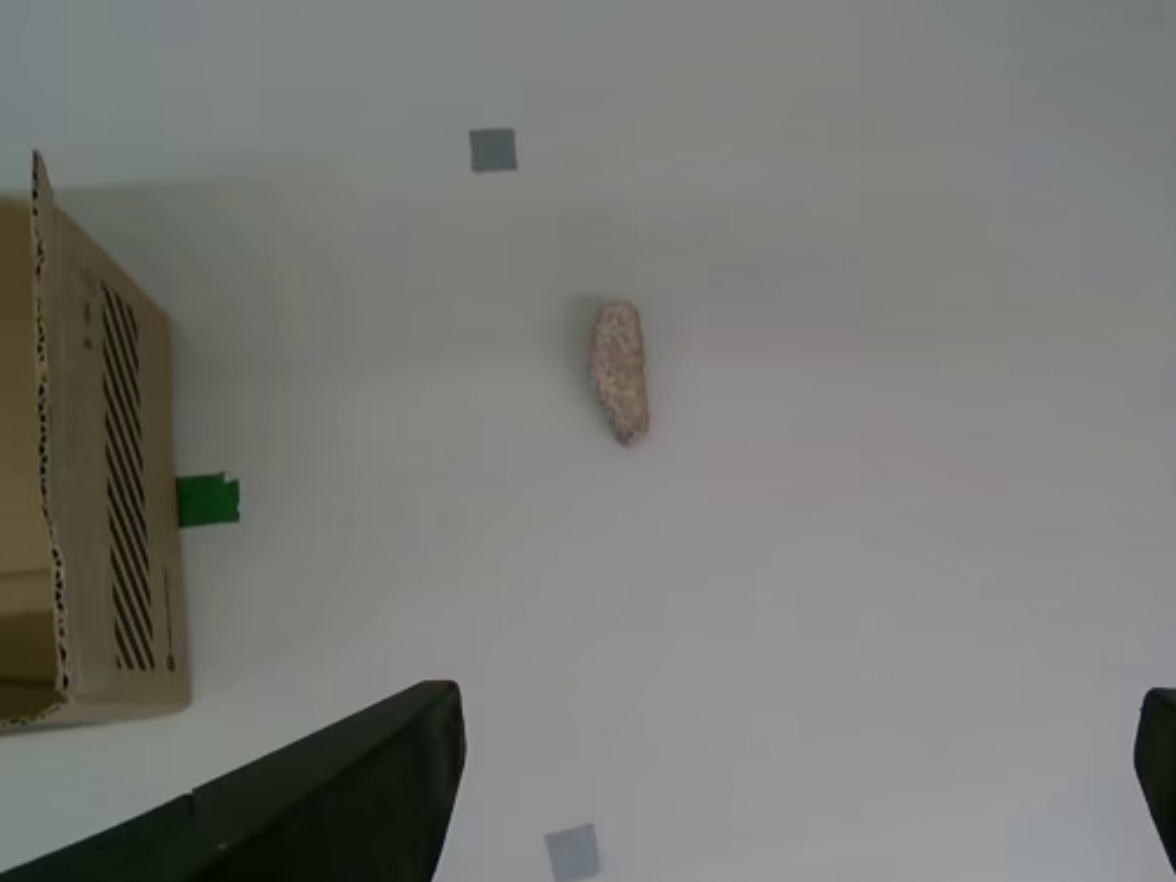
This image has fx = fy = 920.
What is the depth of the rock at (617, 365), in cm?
46.0
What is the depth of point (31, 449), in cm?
43.1
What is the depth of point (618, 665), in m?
0.460
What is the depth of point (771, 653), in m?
0.472
